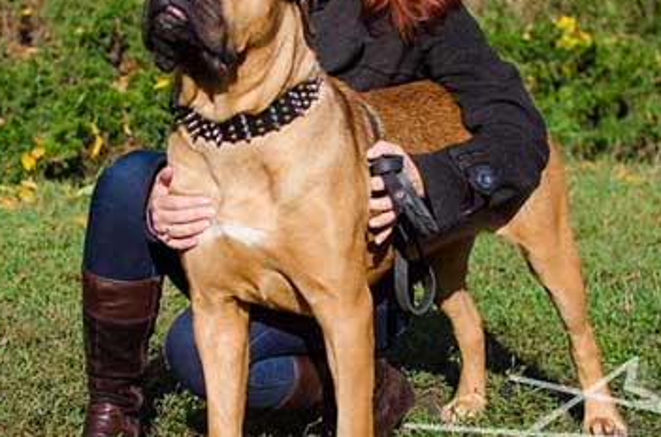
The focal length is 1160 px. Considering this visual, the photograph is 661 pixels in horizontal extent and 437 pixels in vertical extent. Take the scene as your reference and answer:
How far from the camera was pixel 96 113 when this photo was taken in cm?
820

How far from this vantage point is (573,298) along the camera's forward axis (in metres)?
3.87

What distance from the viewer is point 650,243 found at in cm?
667

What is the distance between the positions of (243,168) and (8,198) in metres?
4.97

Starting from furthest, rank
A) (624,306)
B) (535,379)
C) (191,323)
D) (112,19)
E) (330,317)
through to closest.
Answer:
(112,19) → (624,306) → (535,379) → (191,323) → (330,317)

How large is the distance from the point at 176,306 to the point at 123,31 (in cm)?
391

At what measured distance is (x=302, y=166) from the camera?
3.01 meters

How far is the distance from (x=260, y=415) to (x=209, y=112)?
1178 millimetres

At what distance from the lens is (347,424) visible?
3061 mm

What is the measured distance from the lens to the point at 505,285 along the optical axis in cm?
575

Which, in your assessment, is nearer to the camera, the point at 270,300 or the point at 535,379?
the point at 270,300

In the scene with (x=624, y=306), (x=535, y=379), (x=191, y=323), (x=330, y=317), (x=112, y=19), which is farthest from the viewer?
(x=112, y=19)

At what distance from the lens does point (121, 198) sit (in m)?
3.37

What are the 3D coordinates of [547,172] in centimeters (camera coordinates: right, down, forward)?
(70, -15, 380)

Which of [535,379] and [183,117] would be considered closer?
[183,117]

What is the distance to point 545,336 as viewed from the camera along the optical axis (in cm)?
497

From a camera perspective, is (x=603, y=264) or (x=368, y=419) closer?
(x=368, y=419)

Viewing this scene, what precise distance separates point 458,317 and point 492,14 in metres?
6.29

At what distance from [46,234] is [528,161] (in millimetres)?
3806

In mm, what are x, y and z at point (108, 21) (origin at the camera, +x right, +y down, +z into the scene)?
(-1667, -1476, 8643)

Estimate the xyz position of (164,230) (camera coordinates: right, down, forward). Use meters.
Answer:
(-0.45, 0.03, 3.14)

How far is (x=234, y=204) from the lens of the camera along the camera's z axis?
119 inches

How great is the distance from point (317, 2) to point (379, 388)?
1240 mm
